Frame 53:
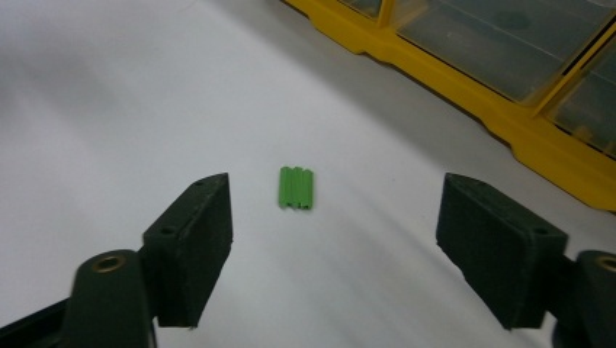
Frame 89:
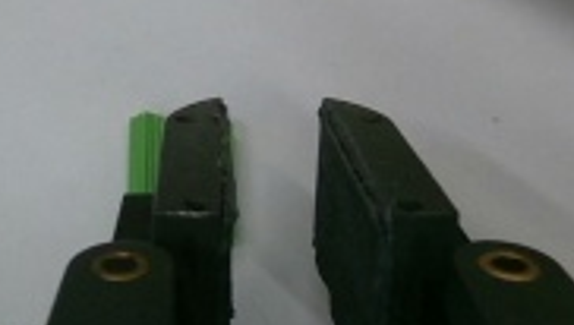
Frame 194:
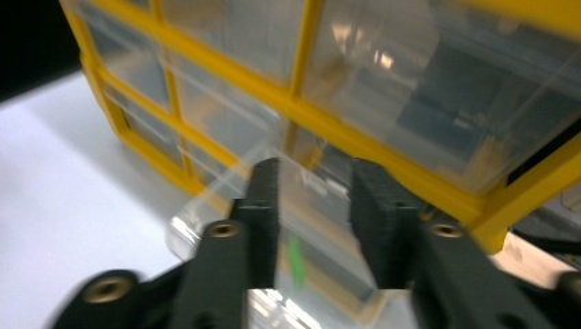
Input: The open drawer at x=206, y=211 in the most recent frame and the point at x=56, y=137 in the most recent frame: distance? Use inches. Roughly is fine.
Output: 15
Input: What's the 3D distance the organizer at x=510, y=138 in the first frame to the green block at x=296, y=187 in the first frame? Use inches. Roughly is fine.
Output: 5
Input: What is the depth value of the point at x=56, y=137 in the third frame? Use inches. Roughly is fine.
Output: 16
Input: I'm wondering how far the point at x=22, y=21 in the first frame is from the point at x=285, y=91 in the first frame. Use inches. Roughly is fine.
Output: 10
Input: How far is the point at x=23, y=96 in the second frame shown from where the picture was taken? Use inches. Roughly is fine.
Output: 5
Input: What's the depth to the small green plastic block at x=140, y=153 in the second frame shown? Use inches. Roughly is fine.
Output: 5
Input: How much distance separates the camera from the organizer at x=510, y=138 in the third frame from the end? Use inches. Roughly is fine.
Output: 8
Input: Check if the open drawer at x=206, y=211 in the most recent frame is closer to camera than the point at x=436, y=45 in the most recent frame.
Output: No
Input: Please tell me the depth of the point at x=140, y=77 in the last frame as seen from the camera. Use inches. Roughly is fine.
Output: 11
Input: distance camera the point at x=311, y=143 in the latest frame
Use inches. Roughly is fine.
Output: 8
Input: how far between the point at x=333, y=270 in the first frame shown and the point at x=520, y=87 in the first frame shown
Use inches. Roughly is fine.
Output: 6
